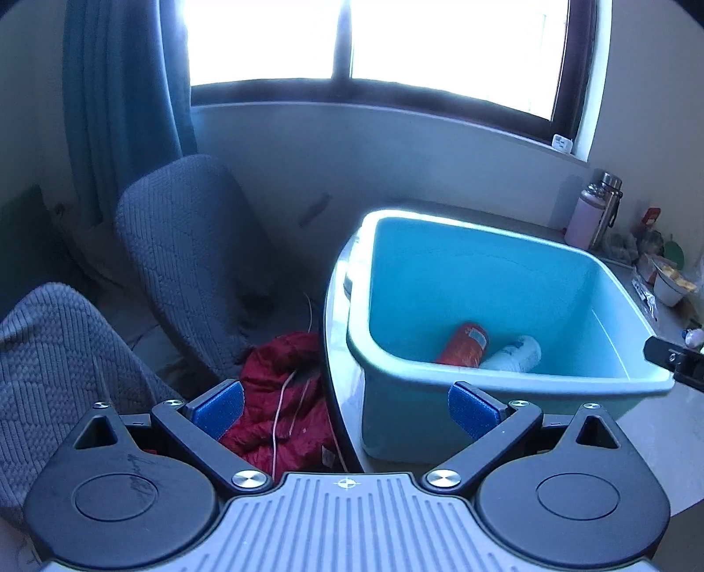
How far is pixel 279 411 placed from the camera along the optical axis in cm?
63.3

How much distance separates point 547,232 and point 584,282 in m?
0.60

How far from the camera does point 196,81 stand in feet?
2.85

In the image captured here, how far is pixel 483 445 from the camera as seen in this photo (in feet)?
0.23

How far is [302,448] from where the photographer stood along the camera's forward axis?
557 millimetres

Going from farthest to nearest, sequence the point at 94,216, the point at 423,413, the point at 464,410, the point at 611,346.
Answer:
the point at 94,216
the point at 611,346
the point at 423,413
the point at 464,410

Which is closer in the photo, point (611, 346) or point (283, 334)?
point (611, 346)

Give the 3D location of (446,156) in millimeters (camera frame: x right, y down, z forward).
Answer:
(268, -406, 834)

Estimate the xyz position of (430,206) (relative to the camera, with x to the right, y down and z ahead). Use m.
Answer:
(0.228, -0.269, 0.894)

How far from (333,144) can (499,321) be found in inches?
26.95

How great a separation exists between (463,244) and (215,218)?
2.064 feet

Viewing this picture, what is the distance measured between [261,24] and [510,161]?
89.2cm

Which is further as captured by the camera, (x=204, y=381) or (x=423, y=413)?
(x=204, y=381)

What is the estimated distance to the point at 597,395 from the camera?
17.9 cm

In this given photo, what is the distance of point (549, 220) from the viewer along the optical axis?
2.918 feet

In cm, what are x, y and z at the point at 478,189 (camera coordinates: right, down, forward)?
(37.5, -32.8, 87.8)

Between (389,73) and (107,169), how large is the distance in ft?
2.98

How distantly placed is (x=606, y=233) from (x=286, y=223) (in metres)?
1.06

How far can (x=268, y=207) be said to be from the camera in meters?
1.00

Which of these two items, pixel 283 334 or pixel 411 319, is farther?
pixel 283 334

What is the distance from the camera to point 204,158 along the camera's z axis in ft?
2.41

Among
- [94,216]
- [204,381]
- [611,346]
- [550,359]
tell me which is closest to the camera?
[611,346]

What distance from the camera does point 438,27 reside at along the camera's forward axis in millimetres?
736
